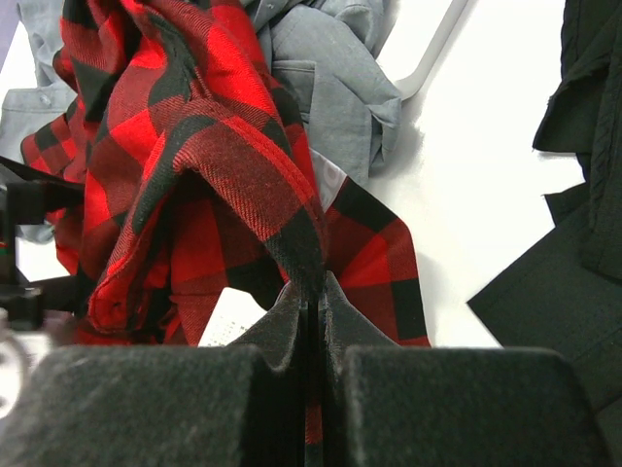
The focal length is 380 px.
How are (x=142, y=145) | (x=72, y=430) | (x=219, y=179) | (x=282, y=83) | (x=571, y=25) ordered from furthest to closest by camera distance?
(x=282, y=83) → (x=571, y=25) → (x=142, y=145) → (x=219, y=179) → (x=72, y=430)

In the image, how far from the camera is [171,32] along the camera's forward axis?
16.0 cm

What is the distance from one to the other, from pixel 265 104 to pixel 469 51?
0.16m

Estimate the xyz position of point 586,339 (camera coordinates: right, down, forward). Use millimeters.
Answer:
(134, 50, 188)

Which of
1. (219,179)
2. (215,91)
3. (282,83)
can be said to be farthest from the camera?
(282,83)

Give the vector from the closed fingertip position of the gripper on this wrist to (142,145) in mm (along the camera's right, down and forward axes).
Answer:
(-80, -59, 27)

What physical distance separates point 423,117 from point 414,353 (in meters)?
0.24

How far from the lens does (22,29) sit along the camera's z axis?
52.4cm

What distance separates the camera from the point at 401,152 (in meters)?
0.25

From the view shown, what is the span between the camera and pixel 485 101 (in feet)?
0.76

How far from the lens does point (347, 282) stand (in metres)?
0.21

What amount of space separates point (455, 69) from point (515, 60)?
34 millimetres

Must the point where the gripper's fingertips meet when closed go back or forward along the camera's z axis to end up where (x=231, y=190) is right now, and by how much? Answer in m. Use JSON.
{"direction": "back", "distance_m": 0.039}

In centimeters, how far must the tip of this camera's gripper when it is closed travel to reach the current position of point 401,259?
8.0

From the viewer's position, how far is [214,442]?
0.03 meters

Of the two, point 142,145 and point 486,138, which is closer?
point 142,145

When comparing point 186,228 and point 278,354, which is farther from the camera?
point 186,228

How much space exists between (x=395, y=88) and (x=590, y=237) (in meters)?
0.13

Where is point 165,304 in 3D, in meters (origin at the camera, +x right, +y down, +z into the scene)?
(-0.084, 0.036, 0.210)

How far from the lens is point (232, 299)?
0.591 feet

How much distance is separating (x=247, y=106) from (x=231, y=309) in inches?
3.59

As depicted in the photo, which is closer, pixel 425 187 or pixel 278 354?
pixel 278 354

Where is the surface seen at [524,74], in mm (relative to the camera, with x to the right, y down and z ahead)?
(122, -97, 222)

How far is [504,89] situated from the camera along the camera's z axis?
226 millimetres

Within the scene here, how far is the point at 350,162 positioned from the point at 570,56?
134 millimetres

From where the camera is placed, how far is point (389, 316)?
21.1cm

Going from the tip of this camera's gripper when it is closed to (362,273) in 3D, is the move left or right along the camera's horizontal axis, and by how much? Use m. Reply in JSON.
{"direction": "right", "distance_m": 0.026}
